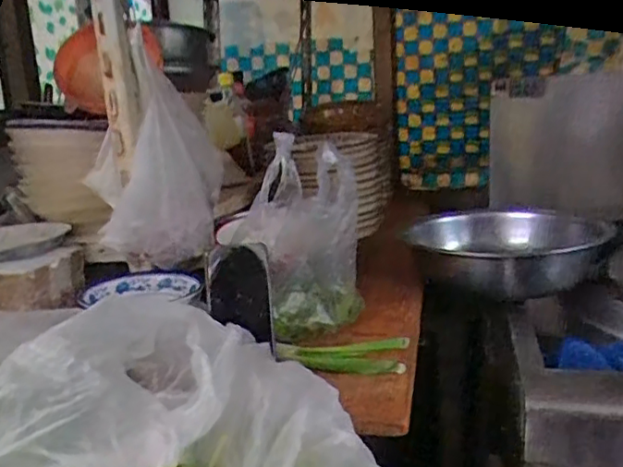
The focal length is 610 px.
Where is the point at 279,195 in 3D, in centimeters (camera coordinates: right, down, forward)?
(-4.4, -5.3, 84.1)

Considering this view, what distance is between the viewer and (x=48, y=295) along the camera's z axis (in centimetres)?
75.5

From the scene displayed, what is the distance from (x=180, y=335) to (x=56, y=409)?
0.659 feet

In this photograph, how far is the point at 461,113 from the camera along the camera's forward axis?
67.01 inches

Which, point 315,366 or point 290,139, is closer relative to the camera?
point 315,366

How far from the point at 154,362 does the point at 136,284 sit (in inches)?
8.85

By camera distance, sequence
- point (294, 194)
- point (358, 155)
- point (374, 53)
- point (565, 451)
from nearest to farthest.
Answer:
point (565, 451)
point (294, 194)
point (358, 155)
point (374, 53)

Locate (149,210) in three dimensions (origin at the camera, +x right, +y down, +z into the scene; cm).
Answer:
(-20.5, -2.9, 77.3)

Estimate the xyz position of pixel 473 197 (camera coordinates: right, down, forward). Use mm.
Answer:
(494, -108, 1862)

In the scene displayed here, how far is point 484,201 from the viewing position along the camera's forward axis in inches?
75.07

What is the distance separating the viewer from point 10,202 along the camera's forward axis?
0.913 meters

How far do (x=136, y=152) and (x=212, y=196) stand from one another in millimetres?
137

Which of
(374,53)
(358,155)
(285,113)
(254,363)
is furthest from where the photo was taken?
(285,113)

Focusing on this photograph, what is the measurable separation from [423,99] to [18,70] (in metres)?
0.986

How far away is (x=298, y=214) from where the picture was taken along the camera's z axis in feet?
2.715

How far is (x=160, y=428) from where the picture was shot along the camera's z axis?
0.443 m

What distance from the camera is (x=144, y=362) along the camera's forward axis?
0.619 m

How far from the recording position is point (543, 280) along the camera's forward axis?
94.4cm

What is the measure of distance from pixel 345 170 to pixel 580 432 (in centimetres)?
41.2

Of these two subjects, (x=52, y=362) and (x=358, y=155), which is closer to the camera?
(x=52, y=362)

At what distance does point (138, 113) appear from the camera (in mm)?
803

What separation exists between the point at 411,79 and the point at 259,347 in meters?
1.131

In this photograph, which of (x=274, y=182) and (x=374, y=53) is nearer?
(x=274, y=182)
